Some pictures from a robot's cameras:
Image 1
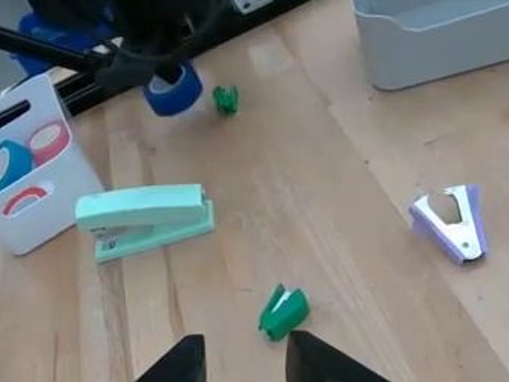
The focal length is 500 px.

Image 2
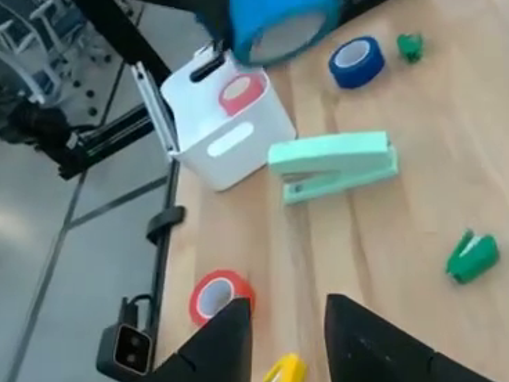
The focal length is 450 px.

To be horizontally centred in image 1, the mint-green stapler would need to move right.
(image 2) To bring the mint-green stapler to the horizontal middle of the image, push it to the left.
